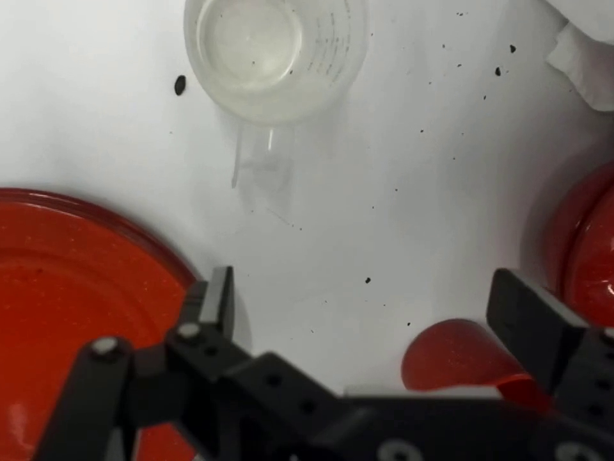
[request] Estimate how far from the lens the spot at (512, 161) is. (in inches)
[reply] 13.8 inches
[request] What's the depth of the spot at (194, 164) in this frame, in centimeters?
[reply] 30.0 centimeters
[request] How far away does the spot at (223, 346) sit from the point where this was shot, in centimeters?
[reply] 10.9 centimeters
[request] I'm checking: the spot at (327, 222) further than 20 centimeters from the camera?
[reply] yes
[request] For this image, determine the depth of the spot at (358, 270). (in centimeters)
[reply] 35.4 centimeters
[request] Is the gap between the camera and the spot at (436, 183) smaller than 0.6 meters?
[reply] yes
